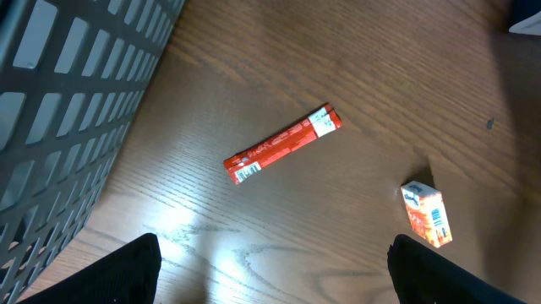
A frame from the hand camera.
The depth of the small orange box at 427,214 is 34.4 centimetres.
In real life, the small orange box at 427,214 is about 8.6 centimetres long.
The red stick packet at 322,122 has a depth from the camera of 35.3 centimetres.
